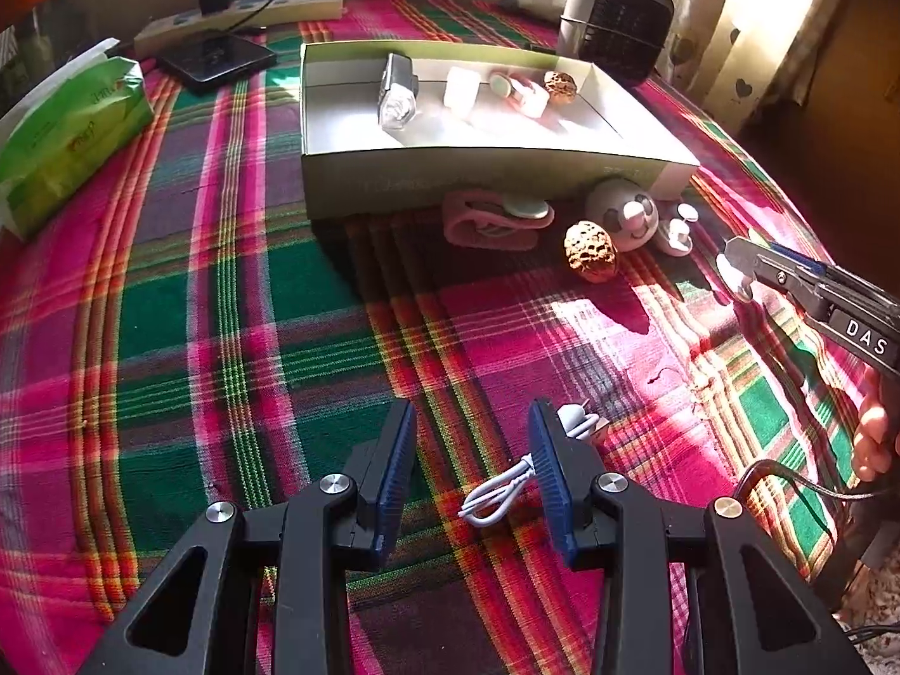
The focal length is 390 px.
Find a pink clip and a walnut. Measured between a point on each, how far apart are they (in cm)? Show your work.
Pink clip: at (484, 219), depth: about 16.4 cm
Walnut: at (590, 248), depth: about 16.7 cm
Difference in the image plane: about 4.9 cm
Depth difference = 16.7 - 16.4 = 0.3 cm
Distance = sqrt(difference in the image plane^2 + depth difference^2) = sqrt(4.9^2 + 0.3^2) = 4.9 cm
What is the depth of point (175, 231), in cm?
14.7
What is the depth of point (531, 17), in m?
0.473
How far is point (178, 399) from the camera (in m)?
0.112
